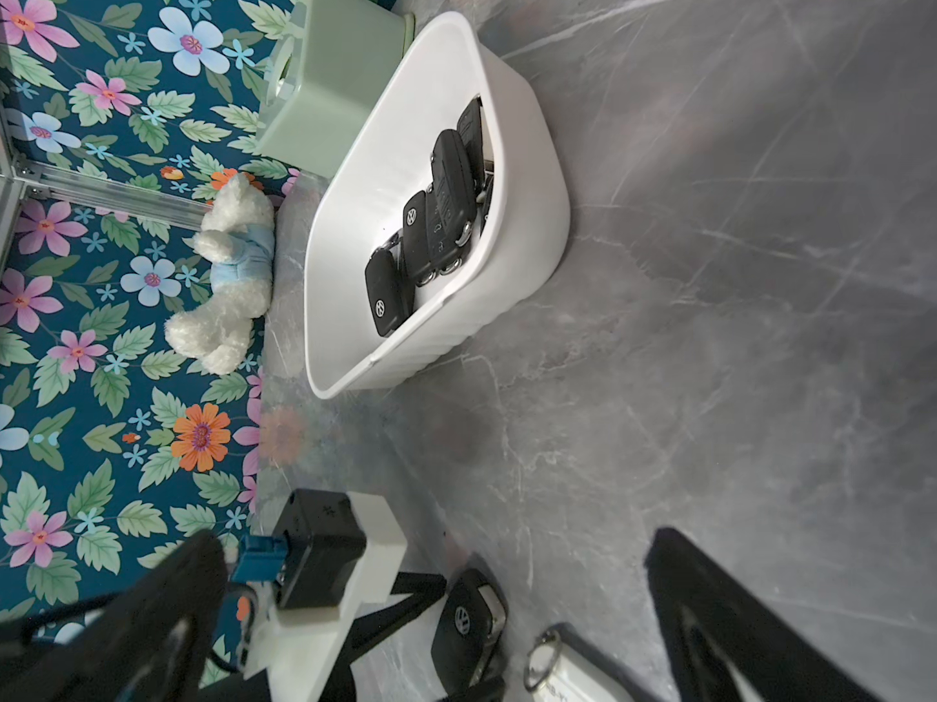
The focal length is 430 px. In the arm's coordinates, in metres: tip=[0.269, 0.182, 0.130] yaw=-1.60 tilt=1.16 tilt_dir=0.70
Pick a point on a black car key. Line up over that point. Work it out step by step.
Black car key: pixel (414, 243)
Where the gripper would land: (710, 511)
Offset right in the picture ≈ -0.168 m
Offset up in the picture ≈ 0.155 m
Picture right, in the arm's axes = (cos(yaw), sin(yaw)) = (cos(-1.60), sin(-1.60)) = (-0.029, -1.000)
Picture up, in the arm's axes = (-sin(yaw), cos(yaw)) = (1.000, -0.029)
Move = offset right × picture right + offset up × picture up = -0.168 × (-0.029, -1.000) + 0.155 × (1.000, -0.029) = (0.160, 0.164) m
Target = tip + move = (0.269, 0.182) + (0.160, 0.164) = (0.429, 0.346) m
Distance to move = √(0.160² + 0.164²) = 0.229 m
Already lined up (within 0.02 m)? 0.229 ≥ 0.02, so no
